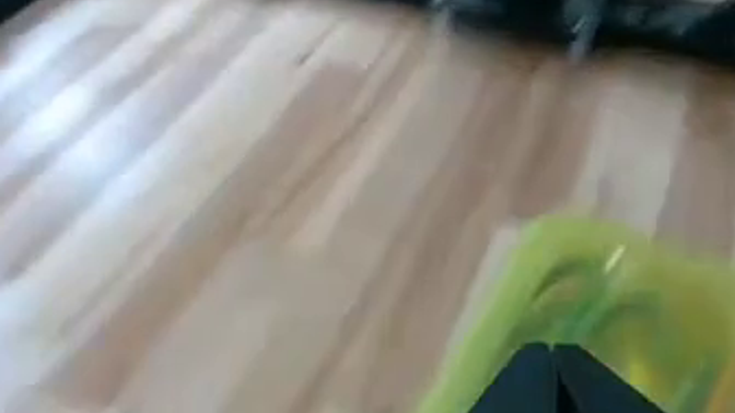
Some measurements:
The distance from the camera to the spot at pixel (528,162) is 0.44 metres.
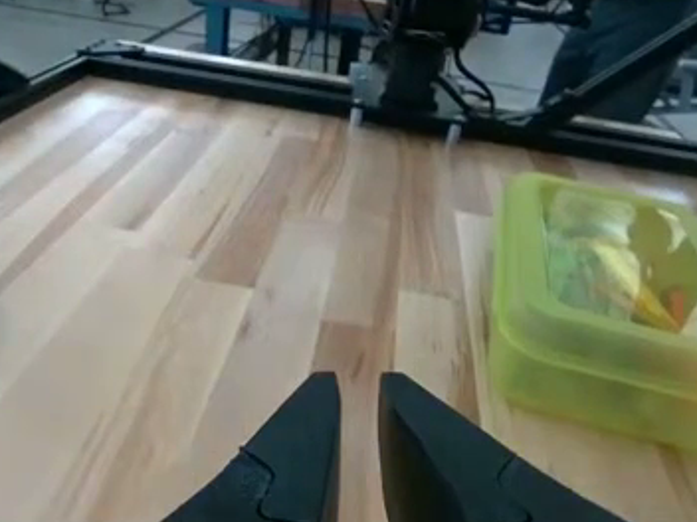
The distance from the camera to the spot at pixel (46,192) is 0.46 metres.
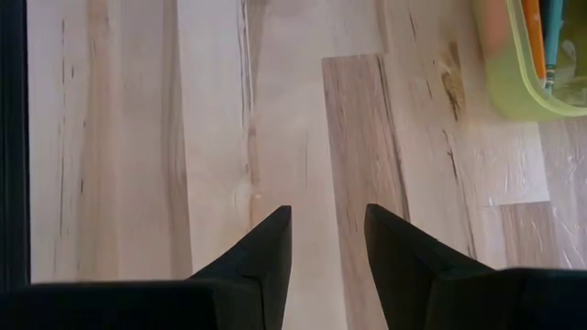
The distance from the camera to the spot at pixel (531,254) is 0.18 metres.
